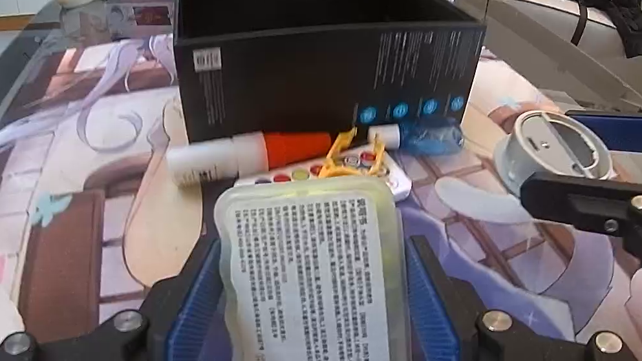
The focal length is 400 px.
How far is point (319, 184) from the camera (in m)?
0.11
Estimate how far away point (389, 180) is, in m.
0.20
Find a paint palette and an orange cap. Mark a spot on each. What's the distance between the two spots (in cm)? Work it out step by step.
Paint palette: at (357, 158), depth ~ 21.3 cm
Orange cap: at (286, 150), depth ~ 20.2 cm
Offset across the image ~ 3.8 cm
Depth offset = 21.3 - 20.2 = 1.1 cm
Distance = sqrt(offset across the image**2 + depth offset**2) = sqrt(3.8**2 + 1.1**2) = 4.0 cm
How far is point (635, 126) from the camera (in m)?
0.14
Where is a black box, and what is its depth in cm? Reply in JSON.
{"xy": [336, 50], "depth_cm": 19.4}
